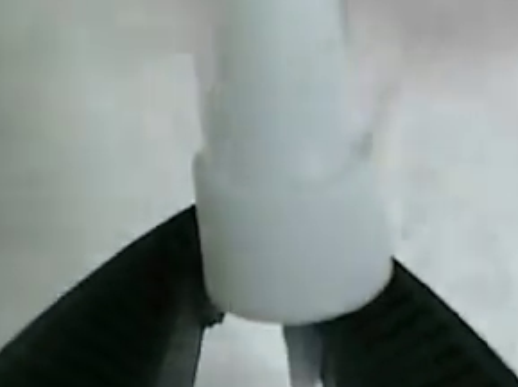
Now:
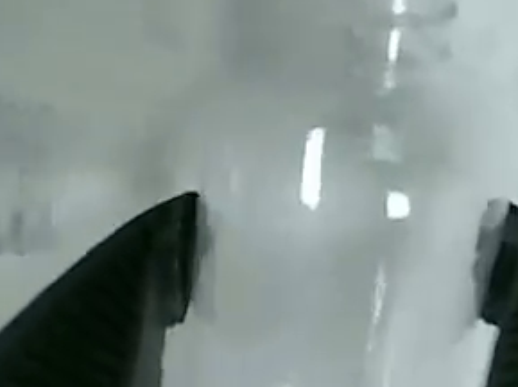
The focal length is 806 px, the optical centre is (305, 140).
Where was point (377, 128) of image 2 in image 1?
out of view
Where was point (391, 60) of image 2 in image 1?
out of view
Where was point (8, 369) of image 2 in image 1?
on the gripper
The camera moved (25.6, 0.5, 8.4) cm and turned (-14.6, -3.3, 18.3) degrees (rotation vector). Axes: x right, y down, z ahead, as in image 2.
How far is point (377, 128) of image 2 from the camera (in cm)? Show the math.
Same point in image 1: out of view, so can't triangulate
Depth by eye ~ 12.1 cm
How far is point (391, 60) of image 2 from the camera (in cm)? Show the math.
Same point in image 1: out of view, so can't triangulate
Depth by eye ~ 11.8 cm
